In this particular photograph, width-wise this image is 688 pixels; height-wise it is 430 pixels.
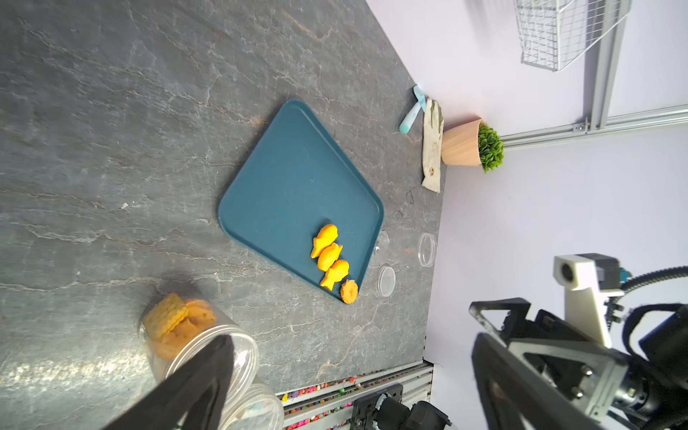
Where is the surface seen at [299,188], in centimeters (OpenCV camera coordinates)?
(-7.4, -3.4, 37.5)

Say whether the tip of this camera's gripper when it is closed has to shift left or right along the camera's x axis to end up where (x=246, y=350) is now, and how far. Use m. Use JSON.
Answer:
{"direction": "left", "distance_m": 0.081}

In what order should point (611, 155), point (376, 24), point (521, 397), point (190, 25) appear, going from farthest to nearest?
point (611, 155) → point (376, 24) → point (190, 25) → point (521, 397)

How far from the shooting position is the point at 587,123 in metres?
0.66

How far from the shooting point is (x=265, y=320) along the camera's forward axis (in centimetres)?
33.9

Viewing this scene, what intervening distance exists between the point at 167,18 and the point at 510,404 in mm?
385

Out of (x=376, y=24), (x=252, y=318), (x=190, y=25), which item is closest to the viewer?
(x=190, y=25)

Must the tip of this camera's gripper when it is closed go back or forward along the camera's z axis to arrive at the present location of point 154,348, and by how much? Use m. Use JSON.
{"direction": "forward", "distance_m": 0.115}

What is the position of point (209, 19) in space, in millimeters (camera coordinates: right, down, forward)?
(-160, -210, 281)

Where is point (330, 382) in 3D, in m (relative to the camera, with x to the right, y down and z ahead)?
(-0.030, 0.297, 0.449)

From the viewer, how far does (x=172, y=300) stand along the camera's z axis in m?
0.23

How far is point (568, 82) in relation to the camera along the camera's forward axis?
0.58 metres

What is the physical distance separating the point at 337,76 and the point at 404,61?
0.906 feet

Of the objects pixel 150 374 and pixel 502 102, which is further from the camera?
pixel 502 102

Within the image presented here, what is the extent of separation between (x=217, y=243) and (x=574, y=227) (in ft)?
2.77

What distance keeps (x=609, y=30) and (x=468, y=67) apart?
0.24 m

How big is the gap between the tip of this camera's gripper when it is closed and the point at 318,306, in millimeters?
336

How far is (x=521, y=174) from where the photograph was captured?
75.3 cm

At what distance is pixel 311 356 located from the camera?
0.40 meters

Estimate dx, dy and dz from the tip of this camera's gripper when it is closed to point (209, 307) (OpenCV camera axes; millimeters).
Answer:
(-141, 41, 151)

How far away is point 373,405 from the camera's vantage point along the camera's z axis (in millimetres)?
520

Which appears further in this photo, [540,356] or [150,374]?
[150,374]

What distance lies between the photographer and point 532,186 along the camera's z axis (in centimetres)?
72.9

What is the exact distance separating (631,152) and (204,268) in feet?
3.19

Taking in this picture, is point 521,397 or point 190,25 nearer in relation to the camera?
point 521,397

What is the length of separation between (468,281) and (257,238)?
701 mm

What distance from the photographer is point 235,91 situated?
0.997ft
